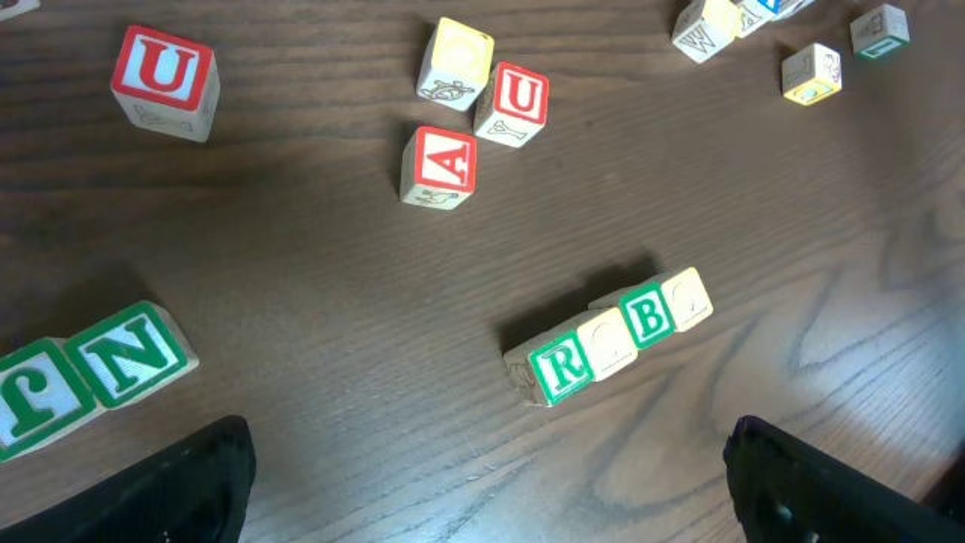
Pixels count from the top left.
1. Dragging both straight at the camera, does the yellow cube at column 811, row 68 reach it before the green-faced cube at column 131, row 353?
No.
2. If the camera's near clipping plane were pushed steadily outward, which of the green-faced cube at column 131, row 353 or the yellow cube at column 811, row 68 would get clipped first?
The green-faced cube.
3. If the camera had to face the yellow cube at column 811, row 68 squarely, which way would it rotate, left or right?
Right.
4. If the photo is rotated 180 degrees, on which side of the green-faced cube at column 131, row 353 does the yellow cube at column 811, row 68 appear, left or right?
Left.
